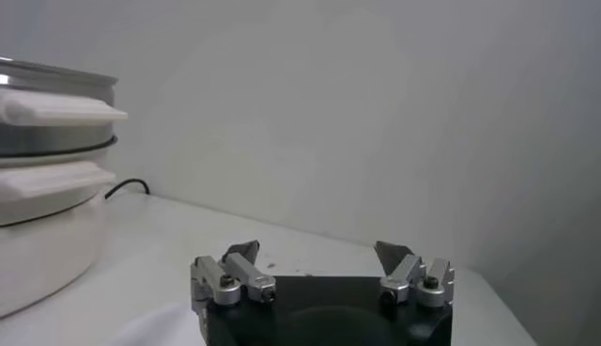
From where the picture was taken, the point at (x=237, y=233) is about 0.522 metres away.
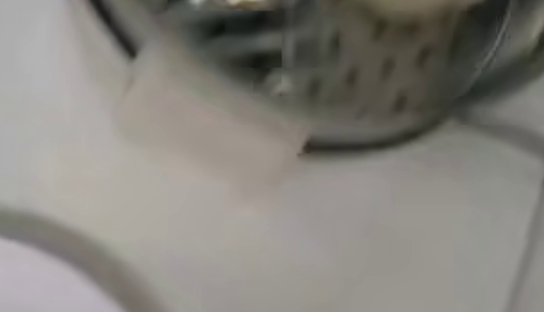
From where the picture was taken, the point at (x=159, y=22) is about 0.320 metres away.
